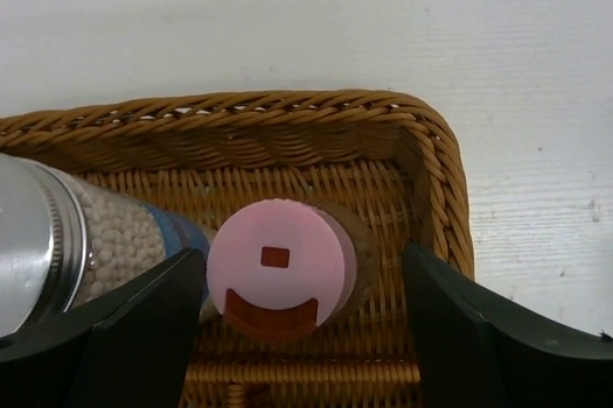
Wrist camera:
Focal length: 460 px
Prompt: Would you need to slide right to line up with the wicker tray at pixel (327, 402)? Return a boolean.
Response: True

